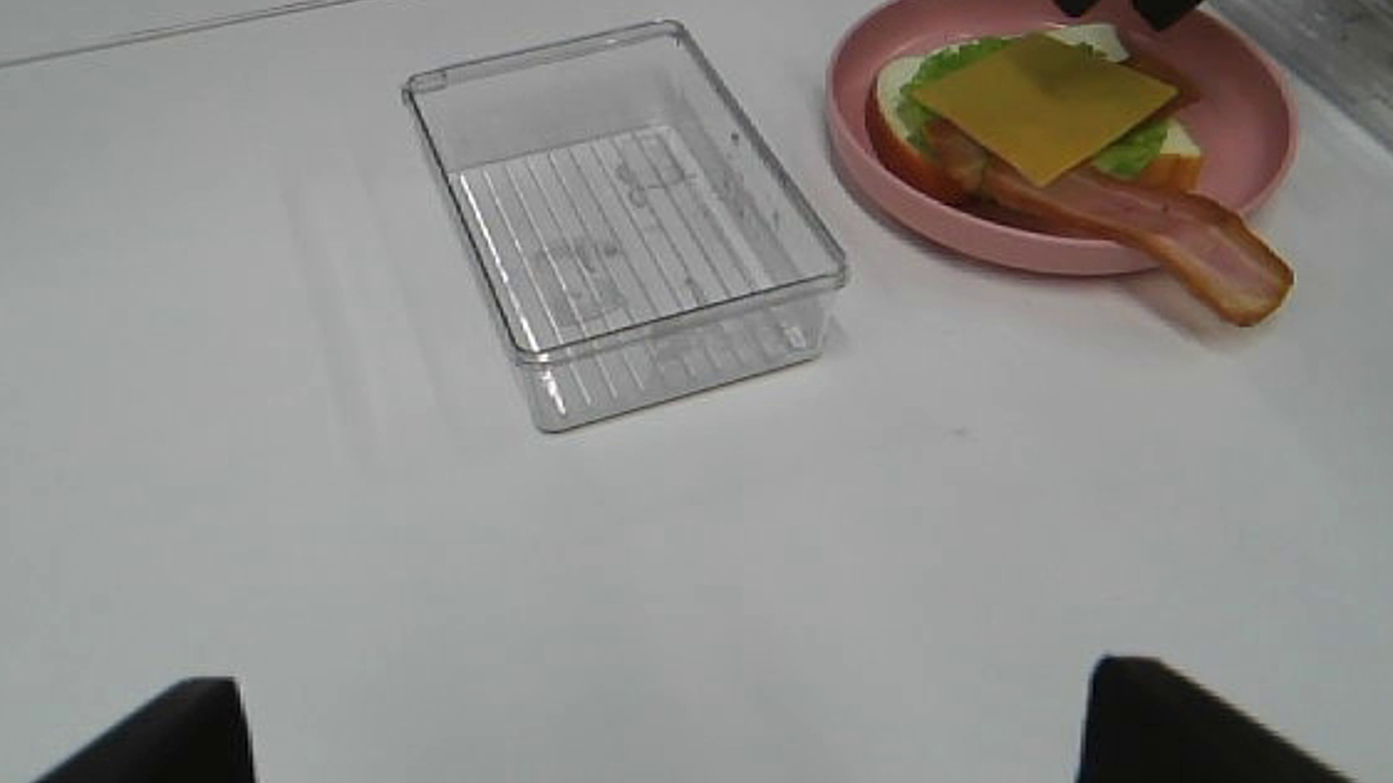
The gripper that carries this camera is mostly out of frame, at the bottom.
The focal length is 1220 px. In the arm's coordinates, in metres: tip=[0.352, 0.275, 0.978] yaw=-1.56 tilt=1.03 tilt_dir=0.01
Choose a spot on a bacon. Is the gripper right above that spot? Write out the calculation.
Bacon: at (1186, 231)
Going straight down, the gripper lands: below the image
Error right in the image ≈ 0.215 m
Error up in the image ≈ 0.318 m
Image right, in the arm's axes = (cos(yaw), sin(yaw)) = (cos(-1.56), sin(-1.56)) = (0.011, -1.000)
Image up, in the arm's axes = (-sin(yaw), cos(yaw)) = (1.000, 0.011)
Move = error right * image right + error up * image up = 0.215 * (0.011, -1.000) + 0.318 * (1.000, 0.011) = (0.320, -0.212) m
Goal = tip + move = (0.352, 0.275) + (0.320, -0.212) = (0.672, 0.063) m
Length of the move = sqrt(0.320^2 + (-0.212)^2) = 0.384 m
Lined up (within 0.02 m)? 0.384 >= 0.02, so no
